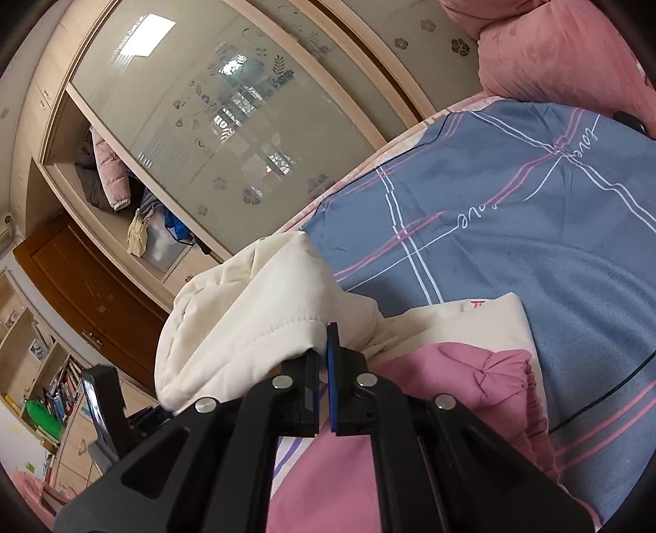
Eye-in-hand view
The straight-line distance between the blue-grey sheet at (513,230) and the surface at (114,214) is 70 in.
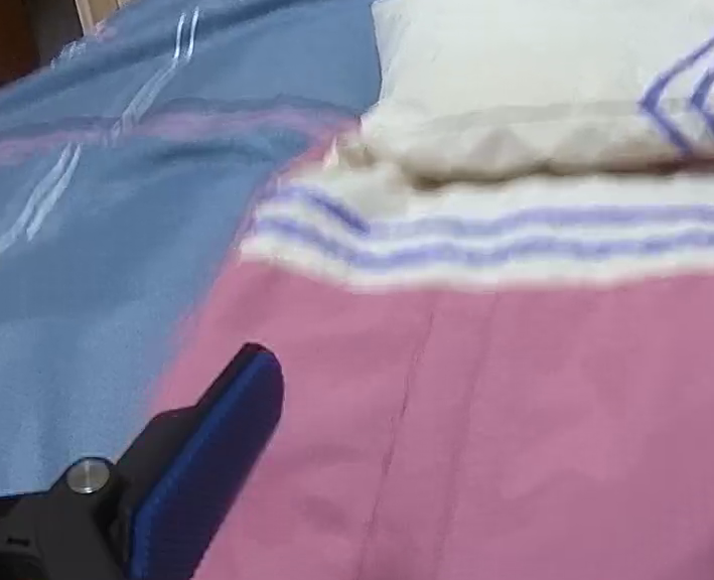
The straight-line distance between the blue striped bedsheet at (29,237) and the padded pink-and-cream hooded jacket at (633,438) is 14 in.
